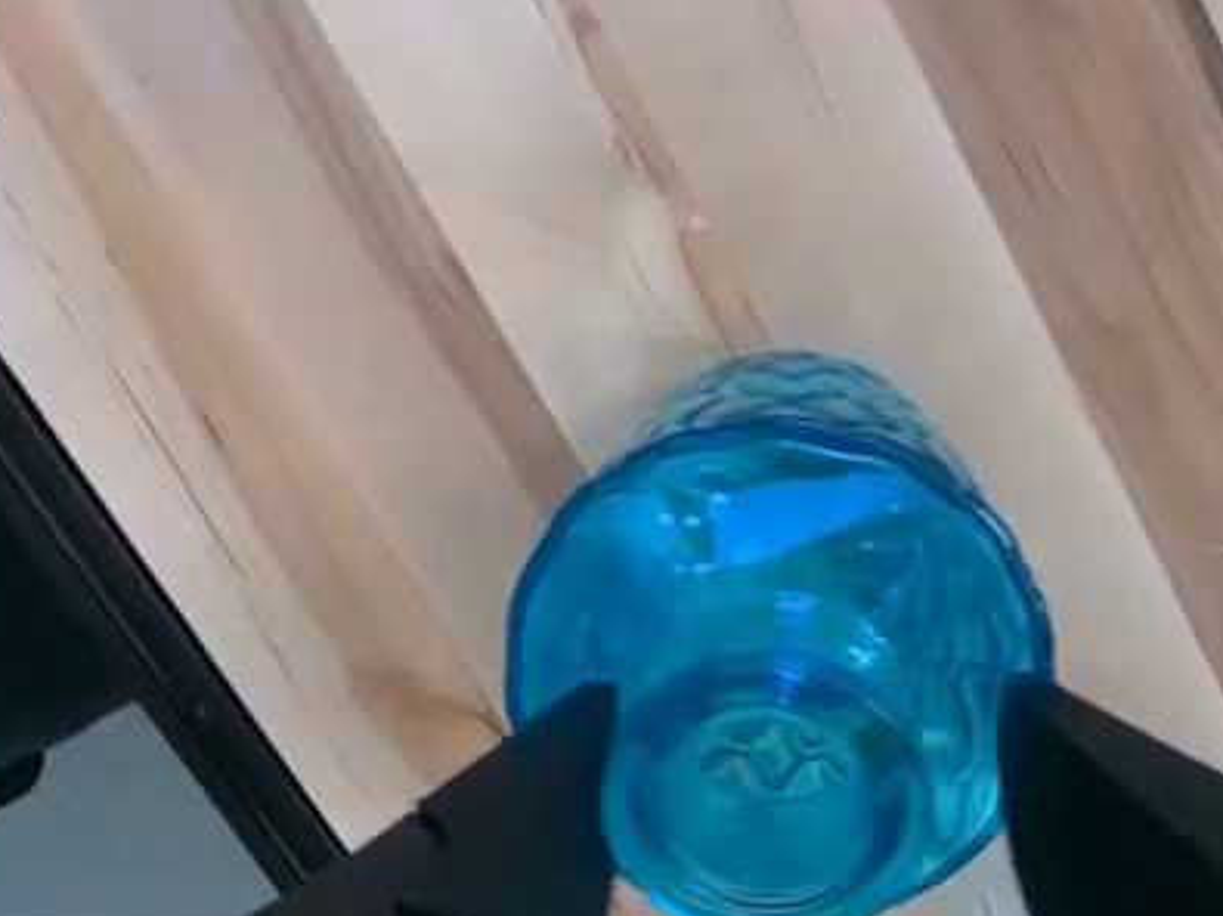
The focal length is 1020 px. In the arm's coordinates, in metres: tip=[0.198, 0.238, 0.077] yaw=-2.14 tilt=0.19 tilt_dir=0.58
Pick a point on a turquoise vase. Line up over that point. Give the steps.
Turquoise vase: at (778, 651)
Spot straight below the gripper: (817, 725)
Error right in the image: about -0.004 m
Error up in the image: about 0.010 m
Image right, in the arm's axes = (cos(yaw), sin(yaw)) = (cos(-2.14), sin(-2.14)) = (-0.539, -0.842)
Image up, in the arm's axes = (-sin(yaw), cos(yaw)) = (0.842, -0.539)
Move = error right * image right + error up * image up = -0.004 * (-0.539, -0.842) + 0.010 * (0.842, -0.539) = (0.011, -0.002) m
New position = tip + move = (0.198, 0.238) + (0.011, -0.002) = (0.209, 0.236) m
Length of the move = sqrt(0.011^2 + (-0.002)^2) = 0.011 m
Lined up to begin with (within 0.02 m)? 0.011 < 0.02, so yes
